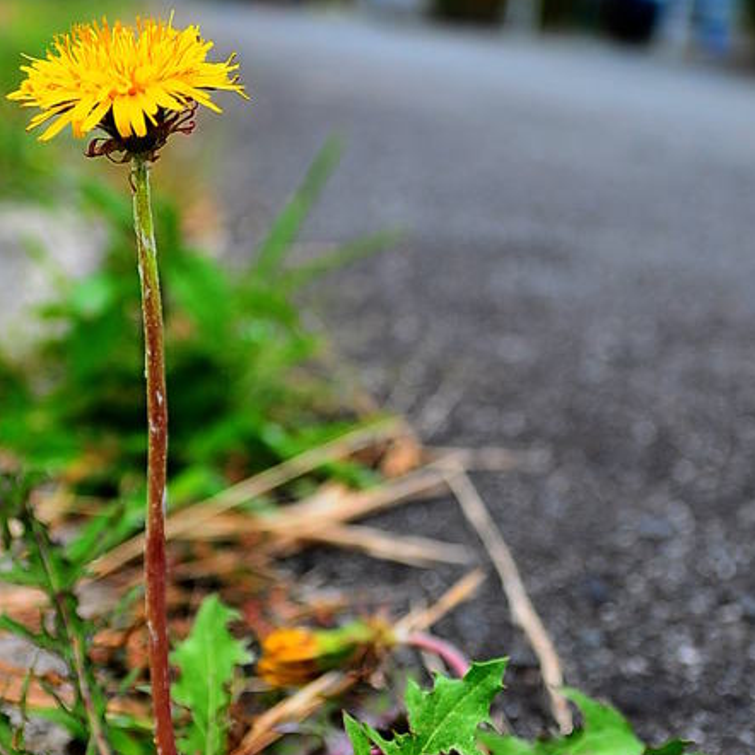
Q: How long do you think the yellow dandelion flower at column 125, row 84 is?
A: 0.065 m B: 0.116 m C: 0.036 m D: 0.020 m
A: C
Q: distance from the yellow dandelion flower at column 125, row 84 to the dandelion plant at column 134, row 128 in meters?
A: 0.008 m
